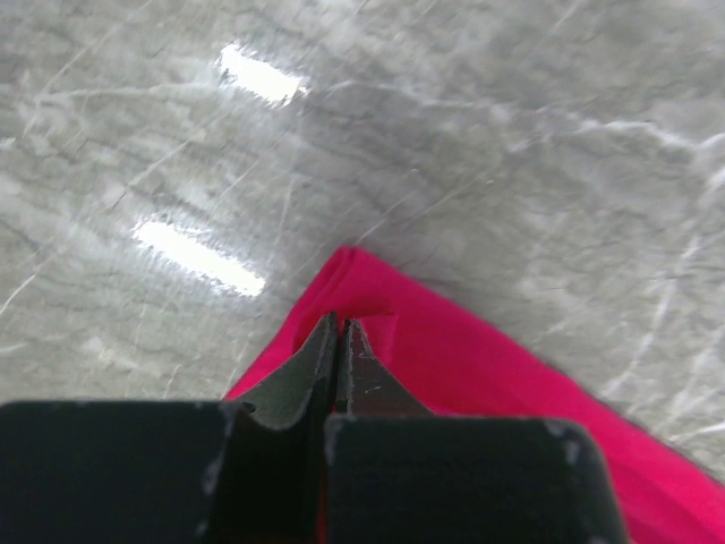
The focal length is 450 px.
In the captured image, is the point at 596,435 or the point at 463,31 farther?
the point at 596,435

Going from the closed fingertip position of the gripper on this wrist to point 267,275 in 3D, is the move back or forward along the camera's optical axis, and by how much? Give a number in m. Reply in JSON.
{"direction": "forward", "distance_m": 0.029}

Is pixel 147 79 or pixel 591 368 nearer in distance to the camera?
pixel 147 79

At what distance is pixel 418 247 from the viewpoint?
0.180m

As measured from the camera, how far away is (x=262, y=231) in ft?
0.565

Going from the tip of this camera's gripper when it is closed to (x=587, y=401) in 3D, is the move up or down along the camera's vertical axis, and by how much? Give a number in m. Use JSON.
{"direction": "down", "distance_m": 0.042}

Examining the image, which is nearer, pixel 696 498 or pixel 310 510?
pixel 310 510

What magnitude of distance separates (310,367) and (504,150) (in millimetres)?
119

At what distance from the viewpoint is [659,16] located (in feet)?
0.522

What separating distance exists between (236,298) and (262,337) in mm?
20

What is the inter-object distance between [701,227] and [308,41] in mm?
178

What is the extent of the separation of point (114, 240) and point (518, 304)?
6.53 inches

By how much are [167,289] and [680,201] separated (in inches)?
8.41

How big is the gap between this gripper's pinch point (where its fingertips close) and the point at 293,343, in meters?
0.042

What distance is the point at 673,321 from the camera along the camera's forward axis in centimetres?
20.1

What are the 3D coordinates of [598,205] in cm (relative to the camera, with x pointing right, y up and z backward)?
(9.7, 2.8, -18.0)

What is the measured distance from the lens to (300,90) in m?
0.157

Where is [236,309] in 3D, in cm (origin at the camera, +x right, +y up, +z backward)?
(-5.1, -1.4, -18.2)

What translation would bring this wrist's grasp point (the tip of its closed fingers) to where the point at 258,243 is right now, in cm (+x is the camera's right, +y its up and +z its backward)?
(-3.4, 3.0, -2.4)

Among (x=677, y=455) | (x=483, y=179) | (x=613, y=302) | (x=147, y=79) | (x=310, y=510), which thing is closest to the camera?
(x=310, y=510)

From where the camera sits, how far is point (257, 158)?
0.163m

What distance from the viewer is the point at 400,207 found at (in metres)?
0.174

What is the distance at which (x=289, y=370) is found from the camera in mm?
97

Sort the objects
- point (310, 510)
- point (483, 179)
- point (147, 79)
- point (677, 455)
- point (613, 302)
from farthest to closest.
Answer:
point (677, 455)
point (613, 302)
point (483, 179)
point (147, 79)
point (310, 510)

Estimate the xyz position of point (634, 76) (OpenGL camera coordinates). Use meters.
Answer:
(0.103, 0.075, -0.165)

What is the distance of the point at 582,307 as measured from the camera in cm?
19.5

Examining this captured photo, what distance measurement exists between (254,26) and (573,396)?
20.5 centimetres
